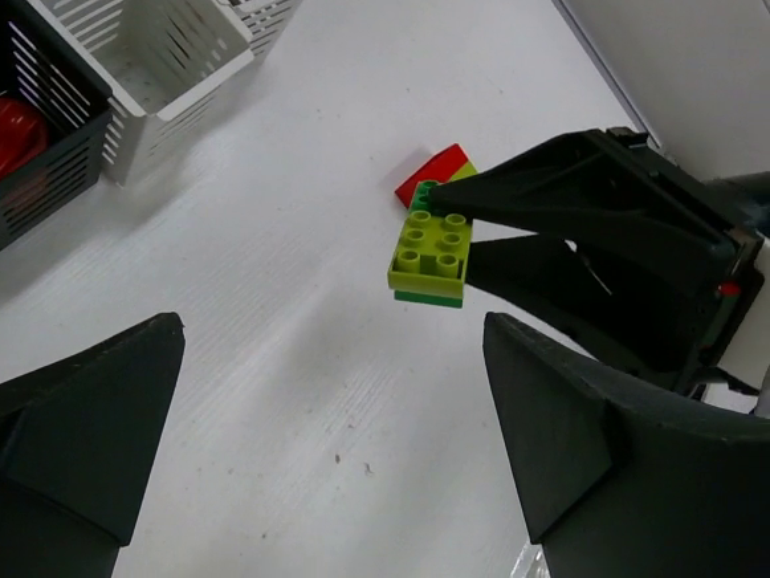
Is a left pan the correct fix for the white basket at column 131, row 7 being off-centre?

Yes

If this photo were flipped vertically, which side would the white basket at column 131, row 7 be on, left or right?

Left

